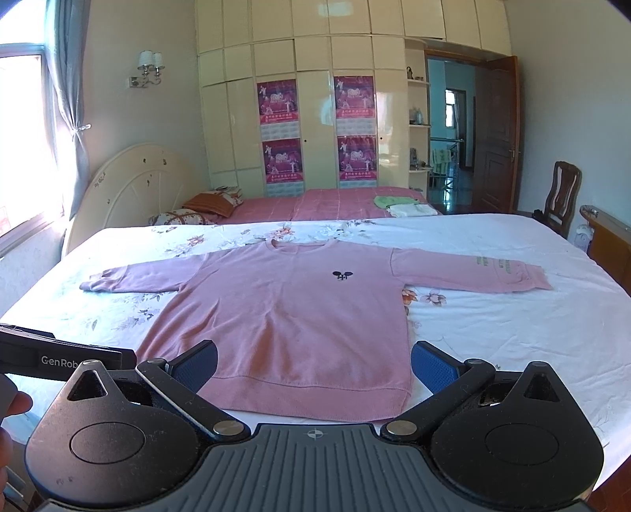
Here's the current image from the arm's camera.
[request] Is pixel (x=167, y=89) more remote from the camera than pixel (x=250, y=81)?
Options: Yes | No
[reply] No
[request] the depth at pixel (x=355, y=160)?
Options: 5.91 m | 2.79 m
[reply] 2.79 m
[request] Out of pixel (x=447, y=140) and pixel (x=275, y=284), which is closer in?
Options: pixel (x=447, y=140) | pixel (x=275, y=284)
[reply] pixel (x=275, y=284)
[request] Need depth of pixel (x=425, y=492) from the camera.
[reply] 0.04 m
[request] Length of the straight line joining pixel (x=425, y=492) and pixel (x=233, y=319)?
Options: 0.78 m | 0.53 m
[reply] 0.53 m
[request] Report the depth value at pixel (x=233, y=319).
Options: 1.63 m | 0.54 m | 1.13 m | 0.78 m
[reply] 0.54 m
